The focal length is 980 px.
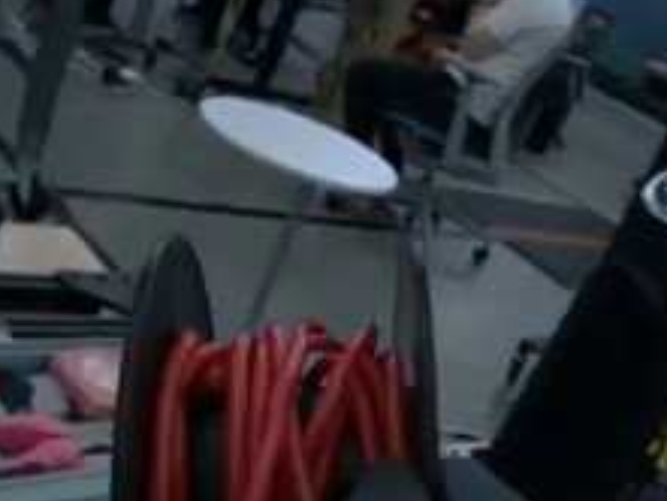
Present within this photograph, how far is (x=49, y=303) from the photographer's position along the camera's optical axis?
0.641 metres

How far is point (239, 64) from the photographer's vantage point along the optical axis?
4.238 meters

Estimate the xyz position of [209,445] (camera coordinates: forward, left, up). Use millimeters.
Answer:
(122, 16, -25)

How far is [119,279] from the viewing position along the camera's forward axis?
711mm

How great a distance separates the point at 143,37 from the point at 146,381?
4245 mm

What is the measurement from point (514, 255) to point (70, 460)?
12.258 feet

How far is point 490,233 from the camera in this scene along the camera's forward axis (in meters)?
4.074

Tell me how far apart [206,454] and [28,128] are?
2750 mm

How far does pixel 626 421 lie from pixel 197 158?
9.524ft

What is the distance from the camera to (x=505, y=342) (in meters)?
3.222

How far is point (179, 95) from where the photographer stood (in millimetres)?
4251

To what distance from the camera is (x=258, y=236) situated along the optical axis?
3199 mm

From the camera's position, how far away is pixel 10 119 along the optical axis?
10.123 ft

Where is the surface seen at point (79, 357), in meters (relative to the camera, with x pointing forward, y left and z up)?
(0.585, 0.152, -0.065)

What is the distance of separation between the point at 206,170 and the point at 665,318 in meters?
2.825

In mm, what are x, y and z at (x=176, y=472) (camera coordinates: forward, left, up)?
(119, 19, -27)

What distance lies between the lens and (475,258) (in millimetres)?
3888
